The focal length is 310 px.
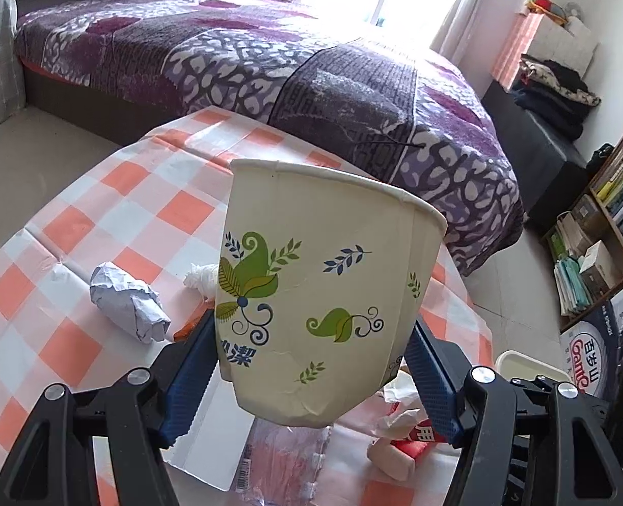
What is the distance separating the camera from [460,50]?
179.1 centimetres

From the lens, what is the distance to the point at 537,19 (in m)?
1.16

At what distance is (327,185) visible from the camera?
8.7 centimetres

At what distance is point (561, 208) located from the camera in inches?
40.26

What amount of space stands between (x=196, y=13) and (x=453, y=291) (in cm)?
111.5

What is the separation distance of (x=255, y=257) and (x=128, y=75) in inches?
30.72

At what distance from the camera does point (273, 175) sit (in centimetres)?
8.9

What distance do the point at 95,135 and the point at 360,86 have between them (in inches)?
32.77

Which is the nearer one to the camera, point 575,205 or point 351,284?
point 351,284

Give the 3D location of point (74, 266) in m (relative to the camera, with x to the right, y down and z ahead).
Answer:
(-0.268, 0.020, 0.281)

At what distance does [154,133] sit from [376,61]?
659mm

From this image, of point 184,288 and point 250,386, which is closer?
point 250,386

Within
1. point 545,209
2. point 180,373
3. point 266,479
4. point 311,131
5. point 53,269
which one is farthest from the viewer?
point 545,209

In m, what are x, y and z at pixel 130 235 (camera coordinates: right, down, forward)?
(-0.216, -0.018, 0.330)

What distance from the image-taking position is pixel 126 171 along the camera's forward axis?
15.02 inches

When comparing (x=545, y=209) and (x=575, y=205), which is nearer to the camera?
(x=575, y=205)

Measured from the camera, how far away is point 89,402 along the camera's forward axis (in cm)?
6.8

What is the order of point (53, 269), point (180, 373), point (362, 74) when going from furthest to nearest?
point (362, 74)
point (53, 269)
point (180, 373)

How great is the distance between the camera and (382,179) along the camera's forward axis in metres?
0.58

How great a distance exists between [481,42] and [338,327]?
103.89 inches

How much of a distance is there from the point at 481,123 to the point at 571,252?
0.68 meters

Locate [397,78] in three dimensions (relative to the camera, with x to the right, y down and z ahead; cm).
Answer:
(23.4, -46.9, 73.0)

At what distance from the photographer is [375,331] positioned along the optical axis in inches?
3.65
